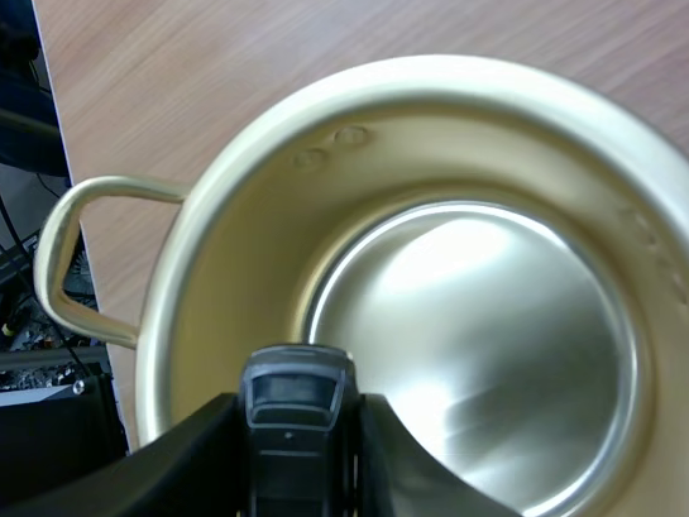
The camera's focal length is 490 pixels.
Seen from the camera, point (72, 145) lies at a depth of 298 mm.
The depth of point (541, 5) minus the depth of point (192, 441) comes out to 85 mm.
Point (651, 484) and point (66, 27) differ in depth, and the closer of them is point (651, 484).
In camera coordinates, point (453, 86) has a depth of 114 mm.
A string stretched from point (192, 441) to point (66, 27) would measure 321 mm.
The z-distance from the camera to point (85, 504) is 64 mm.
